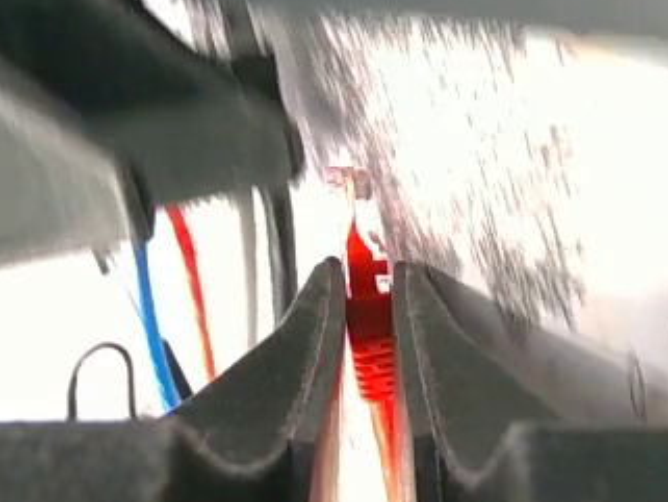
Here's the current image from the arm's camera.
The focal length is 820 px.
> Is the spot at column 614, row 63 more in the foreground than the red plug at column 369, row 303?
Yes
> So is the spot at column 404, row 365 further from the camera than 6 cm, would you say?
Yes
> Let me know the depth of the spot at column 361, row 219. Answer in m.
0.17 m
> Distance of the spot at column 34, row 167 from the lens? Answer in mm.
119 mm
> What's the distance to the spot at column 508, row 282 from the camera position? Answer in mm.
122 mm
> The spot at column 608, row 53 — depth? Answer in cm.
9 cm
